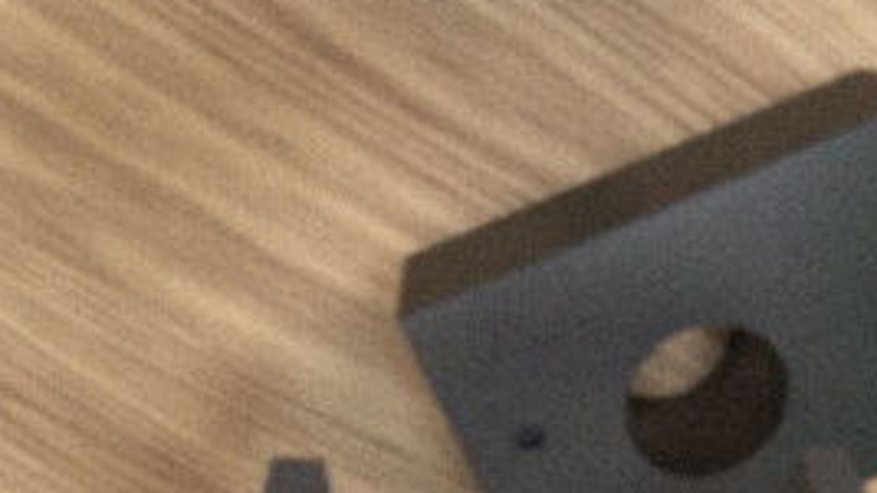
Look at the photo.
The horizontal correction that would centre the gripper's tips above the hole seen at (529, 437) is 0.2 inches.
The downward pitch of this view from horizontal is 74 deg.
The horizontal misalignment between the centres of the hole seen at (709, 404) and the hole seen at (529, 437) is 1.2 inches.
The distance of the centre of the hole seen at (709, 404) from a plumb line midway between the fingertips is 1.1 inches.
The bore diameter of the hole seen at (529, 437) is 0.2 inches.
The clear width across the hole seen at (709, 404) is 1.2 inches.
